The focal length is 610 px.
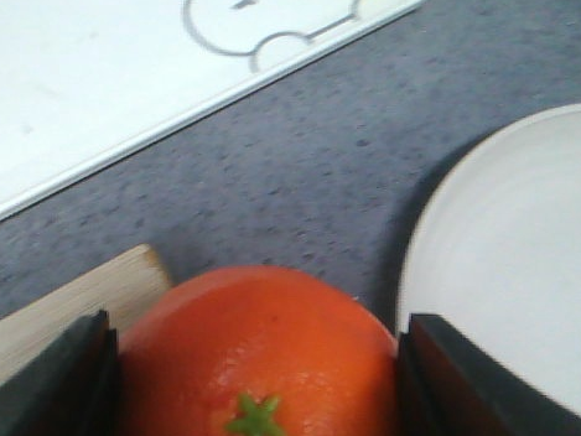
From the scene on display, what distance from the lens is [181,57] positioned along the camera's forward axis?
10.47 inches

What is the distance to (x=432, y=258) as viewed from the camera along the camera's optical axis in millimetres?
235

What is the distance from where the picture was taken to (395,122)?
27.5 centimetres

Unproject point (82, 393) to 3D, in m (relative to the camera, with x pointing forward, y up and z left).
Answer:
(0.098, -0.029, 0.034)

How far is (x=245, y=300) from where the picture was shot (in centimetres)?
11.4

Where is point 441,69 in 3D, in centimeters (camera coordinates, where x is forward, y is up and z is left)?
(29.0, 7.0, -7.1)

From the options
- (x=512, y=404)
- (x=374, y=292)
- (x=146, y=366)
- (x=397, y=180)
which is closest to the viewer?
(x=512, y=404)

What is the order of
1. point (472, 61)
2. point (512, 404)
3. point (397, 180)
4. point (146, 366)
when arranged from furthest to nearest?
point (472, 61) > point (397, 180) > point (146, 366) > point (512, 404)

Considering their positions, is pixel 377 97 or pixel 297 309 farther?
pixel 377 97

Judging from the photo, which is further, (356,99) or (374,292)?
(356,99)

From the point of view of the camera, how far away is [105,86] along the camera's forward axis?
254 mm

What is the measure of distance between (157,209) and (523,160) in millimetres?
151

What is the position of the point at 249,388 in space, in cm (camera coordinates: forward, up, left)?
(10.0, -2.8, 0.7)

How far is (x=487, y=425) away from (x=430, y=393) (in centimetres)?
2.0

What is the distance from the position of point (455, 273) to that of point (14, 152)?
18.1 cm

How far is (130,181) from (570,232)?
0.609 feet

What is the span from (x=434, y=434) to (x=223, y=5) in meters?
0.232

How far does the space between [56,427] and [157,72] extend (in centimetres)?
19.9

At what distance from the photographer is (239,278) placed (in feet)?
0.401

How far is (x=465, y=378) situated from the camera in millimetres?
91

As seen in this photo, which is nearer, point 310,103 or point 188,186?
point 188,186

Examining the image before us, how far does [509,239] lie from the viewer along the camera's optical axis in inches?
10.15

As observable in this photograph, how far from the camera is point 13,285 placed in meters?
0.219
